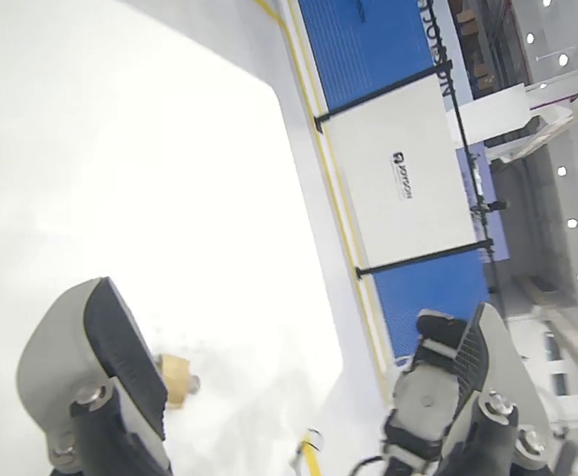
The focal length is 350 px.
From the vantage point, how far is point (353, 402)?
251.0 centimetres

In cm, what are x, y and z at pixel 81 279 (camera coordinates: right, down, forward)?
(-15.9, 3.2, 26.8)

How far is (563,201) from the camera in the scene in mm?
8493

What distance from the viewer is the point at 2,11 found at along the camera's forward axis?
26.8 centimetres

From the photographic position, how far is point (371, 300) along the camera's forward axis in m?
3.14

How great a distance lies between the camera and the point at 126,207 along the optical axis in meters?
0.33

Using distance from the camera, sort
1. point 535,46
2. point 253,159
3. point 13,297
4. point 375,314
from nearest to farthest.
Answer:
point 13,297, point 253,159, point 375,314, point 535,46

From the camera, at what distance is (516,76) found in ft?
29.61

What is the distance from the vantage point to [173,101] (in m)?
0.42

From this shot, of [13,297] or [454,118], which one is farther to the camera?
[454,118]

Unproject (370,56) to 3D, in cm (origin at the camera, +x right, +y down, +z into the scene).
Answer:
(64.1, -141.8, 285.5)

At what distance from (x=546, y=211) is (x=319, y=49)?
8728 millimetres

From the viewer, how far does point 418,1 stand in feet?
8.70

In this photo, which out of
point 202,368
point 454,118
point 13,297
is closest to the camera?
point 13,297

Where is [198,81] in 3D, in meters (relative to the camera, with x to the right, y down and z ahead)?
(-0.116, -0.201, 0.480)

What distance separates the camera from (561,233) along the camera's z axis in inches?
336.05

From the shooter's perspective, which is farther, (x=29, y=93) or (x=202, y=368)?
(x=202, y=368)

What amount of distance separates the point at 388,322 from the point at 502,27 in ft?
32.09

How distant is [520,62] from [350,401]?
33.824ft

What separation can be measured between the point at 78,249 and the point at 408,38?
305.9 centimetres

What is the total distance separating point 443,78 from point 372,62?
0.56 m

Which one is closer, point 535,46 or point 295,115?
point 295,115

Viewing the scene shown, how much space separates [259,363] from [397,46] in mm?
2960
